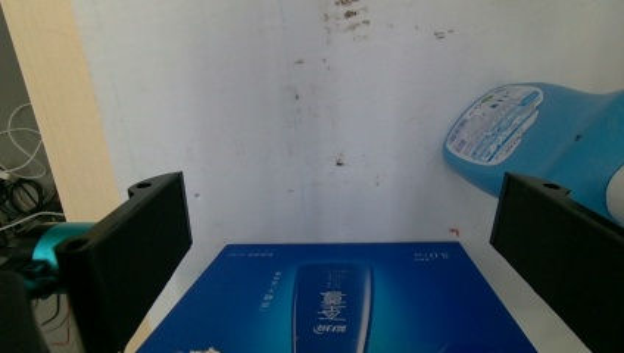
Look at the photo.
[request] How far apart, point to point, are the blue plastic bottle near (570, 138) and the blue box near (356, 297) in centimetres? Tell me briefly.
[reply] Approximately 17.1 cm.
